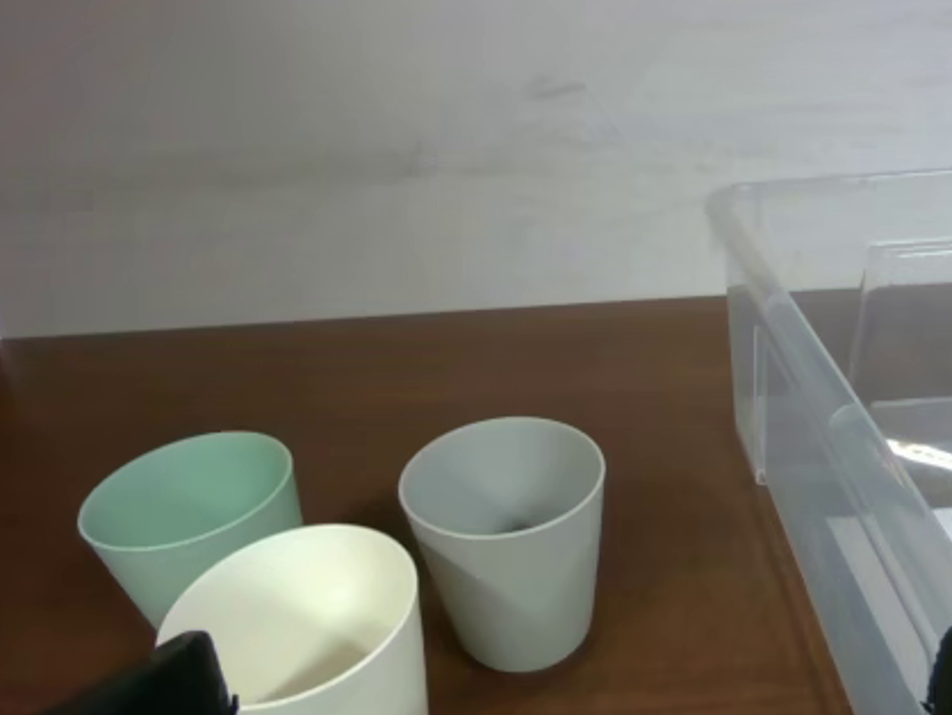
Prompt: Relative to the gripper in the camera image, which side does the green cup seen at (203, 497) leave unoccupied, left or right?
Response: right

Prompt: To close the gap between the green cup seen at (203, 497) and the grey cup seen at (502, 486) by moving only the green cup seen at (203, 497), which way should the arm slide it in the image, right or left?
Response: right

